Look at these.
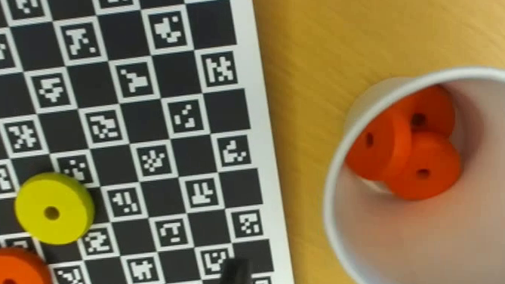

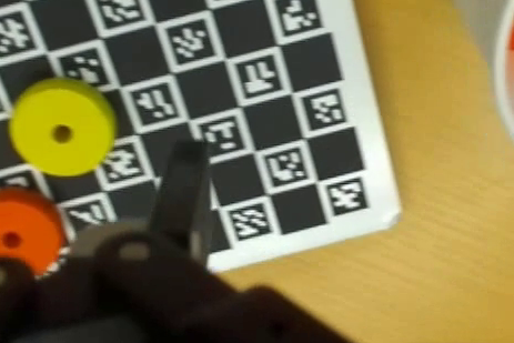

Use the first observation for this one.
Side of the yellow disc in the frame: left.
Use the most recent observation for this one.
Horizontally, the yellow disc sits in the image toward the left.
